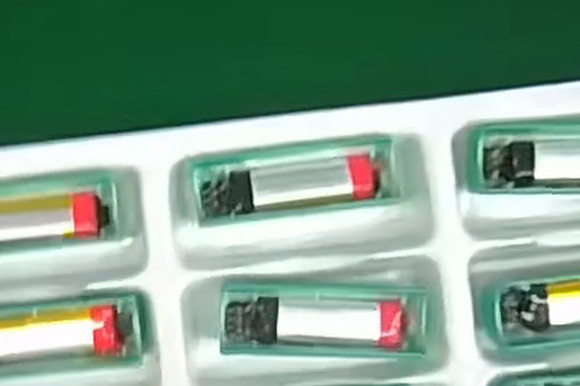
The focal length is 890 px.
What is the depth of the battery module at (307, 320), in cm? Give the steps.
Edge pixels: (224, 321), (411, 325)
Physical size ≈ 7.4 cm
Apparent size = √((411 - 224)² + (325 - 321)²) = 187 px
Distance from the camera = focal length × physical size / apparent size = 890 × 7.4 / 187 = 35.2 cm
